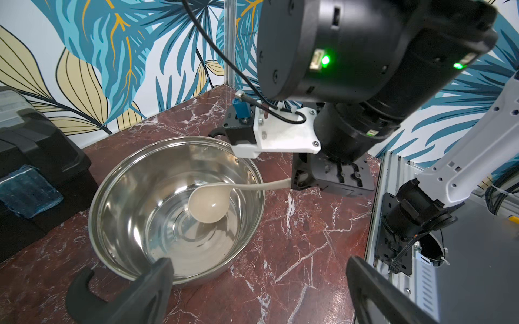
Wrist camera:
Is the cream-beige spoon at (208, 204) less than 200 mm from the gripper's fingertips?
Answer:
no
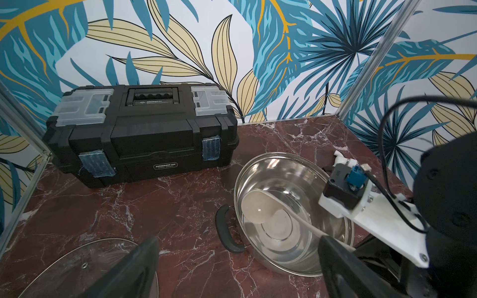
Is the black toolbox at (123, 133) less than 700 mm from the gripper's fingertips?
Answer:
yes
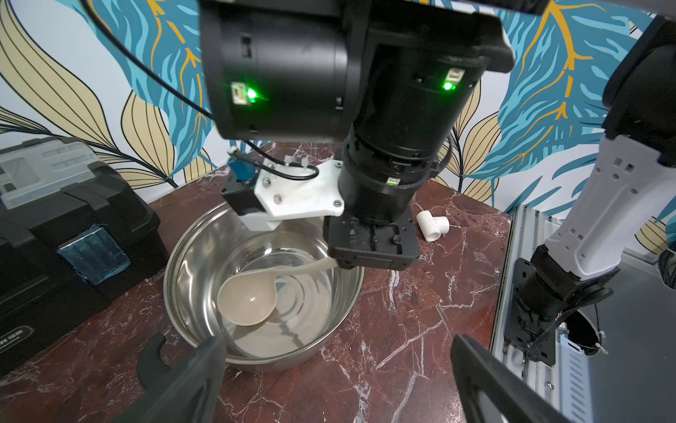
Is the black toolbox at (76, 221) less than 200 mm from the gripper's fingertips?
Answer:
no
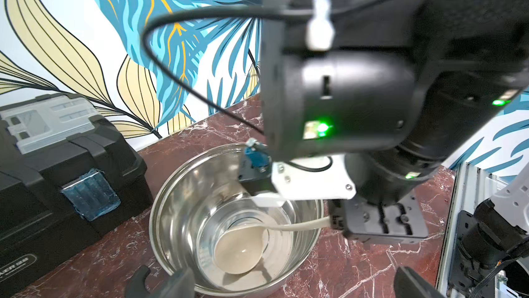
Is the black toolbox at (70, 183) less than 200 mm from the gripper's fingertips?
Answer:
no
